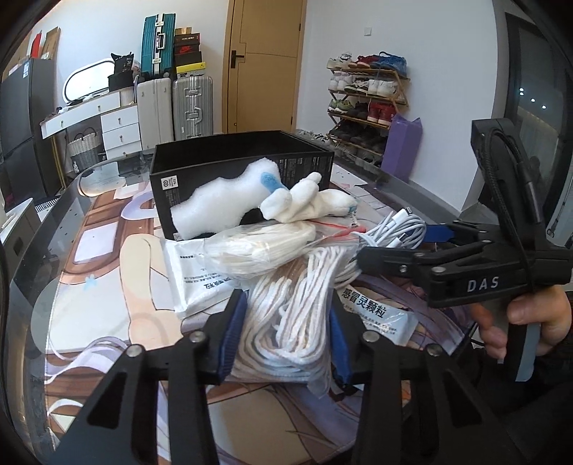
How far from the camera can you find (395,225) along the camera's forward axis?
6.37 inches

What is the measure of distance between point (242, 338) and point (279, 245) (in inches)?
2.37

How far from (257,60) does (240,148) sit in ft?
7.923

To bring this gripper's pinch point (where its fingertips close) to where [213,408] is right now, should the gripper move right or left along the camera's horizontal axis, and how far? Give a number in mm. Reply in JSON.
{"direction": "left", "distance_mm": 38}

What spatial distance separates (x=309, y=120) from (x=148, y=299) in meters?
2.647

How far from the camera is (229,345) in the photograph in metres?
0.079

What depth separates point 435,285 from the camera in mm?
90

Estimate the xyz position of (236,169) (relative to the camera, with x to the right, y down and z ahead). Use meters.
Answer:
(-0.038, -0.054, 0.164)

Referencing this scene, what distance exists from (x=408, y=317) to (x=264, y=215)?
4.89 inches

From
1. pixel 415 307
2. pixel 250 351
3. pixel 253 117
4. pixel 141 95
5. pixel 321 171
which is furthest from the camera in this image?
pixel 253 117

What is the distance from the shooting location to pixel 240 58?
1727 millimetres

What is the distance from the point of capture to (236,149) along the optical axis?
262 millimetres

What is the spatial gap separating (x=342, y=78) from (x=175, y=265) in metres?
1.872

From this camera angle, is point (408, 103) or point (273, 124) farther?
point (273, 124)

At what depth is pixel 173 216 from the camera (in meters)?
0.152

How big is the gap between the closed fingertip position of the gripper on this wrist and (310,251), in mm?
35

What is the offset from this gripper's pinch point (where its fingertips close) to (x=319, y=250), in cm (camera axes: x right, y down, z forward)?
(2.3, -2.7, 1.6)

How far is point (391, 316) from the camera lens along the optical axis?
0.126 meters

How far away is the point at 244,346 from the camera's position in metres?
0.099

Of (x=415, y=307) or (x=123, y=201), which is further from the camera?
(x=123, y=201)

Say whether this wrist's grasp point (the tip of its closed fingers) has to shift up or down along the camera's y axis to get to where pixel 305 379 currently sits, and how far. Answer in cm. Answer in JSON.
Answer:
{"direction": "down", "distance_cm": 3.7}

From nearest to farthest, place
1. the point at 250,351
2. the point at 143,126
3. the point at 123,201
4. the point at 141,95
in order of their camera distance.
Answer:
the point at 250,351, the point at 123,201, the point at 141,95, the point at 143,126

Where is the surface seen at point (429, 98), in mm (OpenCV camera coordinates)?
(1019, -987, 1075)

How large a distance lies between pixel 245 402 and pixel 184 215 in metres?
0.133

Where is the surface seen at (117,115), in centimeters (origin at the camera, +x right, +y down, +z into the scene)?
(-136.2, -99.1, 117.8)

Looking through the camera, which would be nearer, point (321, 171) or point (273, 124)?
point (321, 171)

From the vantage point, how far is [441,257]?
0.327 feet
